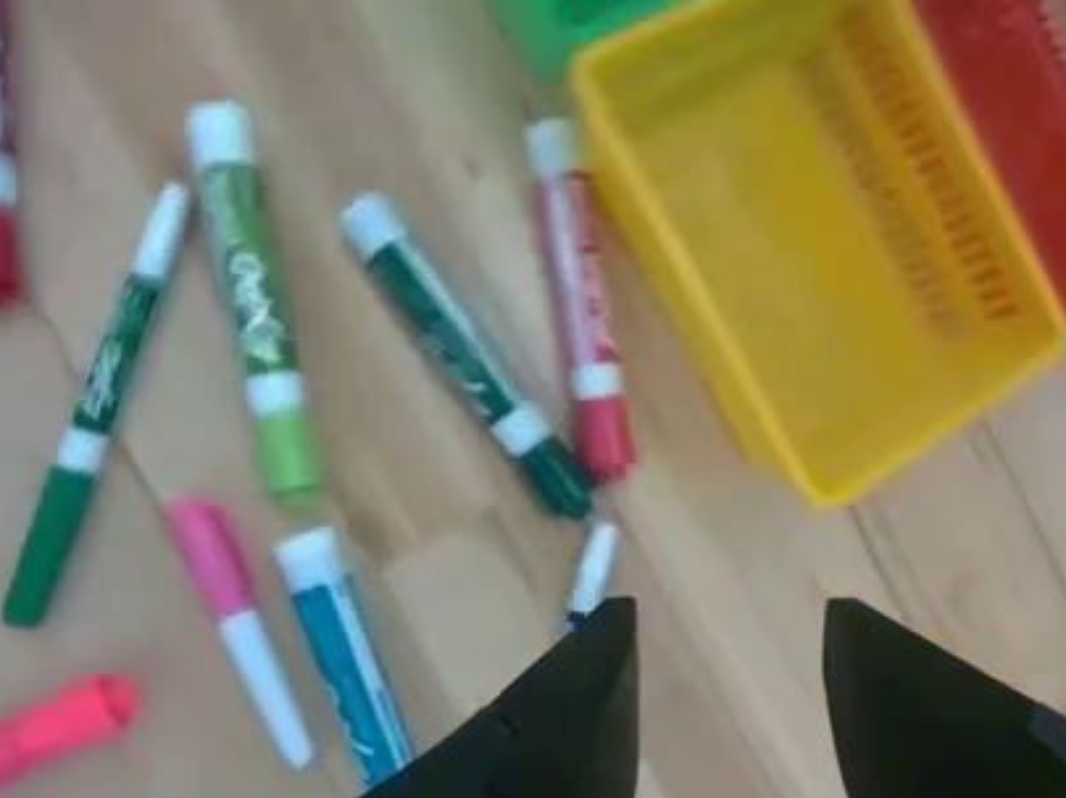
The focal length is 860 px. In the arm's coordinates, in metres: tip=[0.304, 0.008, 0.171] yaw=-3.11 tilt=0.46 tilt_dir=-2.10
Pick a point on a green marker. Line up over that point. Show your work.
Green marker: pixel (72, 483)
Going straight down, the gripper lands at: (542, 552)
Gap right in the image ≈ -0.135 m
Gap up in the image ≈ 0.021 m
Image right, in the arm's axes = (cos(yaw), sin(yaw)) = (cos(-3.11), sin(-3.11)) = (-1.000, -0.032)
Image up, in the arm's axes = (-sin(yaw), cos(yaw)) = (0.032, -1.000)
Move = gap right × image right + gap up × image up = -0.135 × (-1.000, -0.032) + 0.021 × (0.032, -1.000) = (0.136, -0.017) m
Target = tip + move = (0.304, 0.008) + (0.136, -0.017) = (0.440, -0.009) m
Length of the move = √(0.136² + (-0.017)²) = 0.137 m
Already lined up (within 0.02 m)? 0.137 ≥ 0.02, so no
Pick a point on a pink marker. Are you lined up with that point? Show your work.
Pink marker: pixel (206, 538)
Going straight down, the gripper lands at: (542, 552)
Gap right in the image ≈ -0.100 m
Gap up in the image ≈ 0.006 m
Image right, in the arm's axes = (cos(yaw), sin(yaw)) = (cos(-3.11), sin(-3.11)) = (-1.000, -0.032)
Image up, in the arm's axes = (-sin(yaw), cos(yaw)) = (0.032, -1.000)
Move = gap right × image right + gap up × image up = -0.100 × (-1.000, -0.032) + 0.006 × (0.032, -1.000) = (0.100, -0.003) m
Target = tip + move = (0.304, 0.008) + (0.100, -0.003) = (0.404, 0.005) m
Length of the move = √(0.100² + (-0.003)²) = 0.100 m
Lined up (within 0.02 m)? 0.100 ≥ 0.02, so no
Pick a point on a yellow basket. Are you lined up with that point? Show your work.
Yellow basket: pixel (809, 201)
Going straight down, the gripper lands at: (542, 552)
Gap right in the image ≈ 0.097 m
Gap up in the image ≈ 0.127 m
Image right, in the arm's axes = (cos(yaw), sin(yaw)) = (cos(-3.11), sin(-3.11)) = (-1.000, -0.032)
Image up, in the arm's axes = (-sin(yaw), cos(yaw)) = (0.032, -1.000)
Move = gap right × image right + gap up × image up = 0.097 × (-1.000, -0.032) + 0.127 × (0.032, -1.000) = (-0.093, -0.130) m
Target = tip + move = (0.304, 0.008) + (-0.093, -0.130) = (0.211, -0.122) m
Length of the move = √((-0.093)² + (-0.130)²) = 0.160 m
Lined up (within 0.02 m)? 0.160 ≥ 0.02, so no
